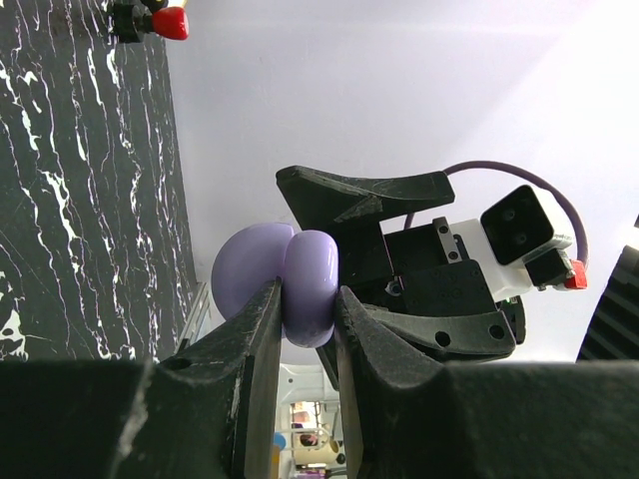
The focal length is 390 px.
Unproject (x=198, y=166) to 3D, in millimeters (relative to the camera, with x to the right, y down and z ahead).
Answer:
(-216, -144, 740)

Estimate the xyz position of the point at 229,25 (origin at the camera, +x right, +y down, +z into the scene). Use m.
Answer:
(-0.141, -0.367, 0.659)

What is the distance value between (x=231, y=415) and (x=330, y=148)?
71.5cm

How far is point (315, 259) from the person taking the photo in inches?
5.43

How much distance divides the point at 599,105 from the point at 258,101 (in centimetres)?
64.5

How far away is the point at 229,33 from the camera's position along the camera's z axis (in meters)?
0.663

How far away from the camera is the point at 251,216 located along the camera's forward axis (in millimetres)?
787

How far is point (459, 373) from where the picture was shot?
0.034 meters

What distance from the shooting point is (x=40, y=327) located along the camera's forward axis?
28.8cm

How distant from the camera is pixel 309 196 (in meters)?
0.217

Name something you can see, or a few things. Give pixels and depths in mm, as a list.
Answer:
- pale purple charging case (290, 284): 136 mm

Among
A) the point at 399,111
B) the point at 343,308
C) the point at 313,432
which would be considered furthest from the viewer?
the point at 313,432

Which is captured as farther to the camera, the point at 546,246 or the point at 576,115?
the point at 576,115

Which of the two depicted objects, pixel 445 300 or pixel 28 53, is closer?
pixel 445 300

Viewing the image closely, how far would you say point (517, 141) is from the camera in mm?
754

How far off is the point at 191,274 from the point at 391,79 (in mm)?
519

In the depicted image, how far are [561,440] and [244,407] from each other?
0.180ft

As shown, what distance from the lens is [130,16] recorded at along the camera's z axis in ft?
1.436
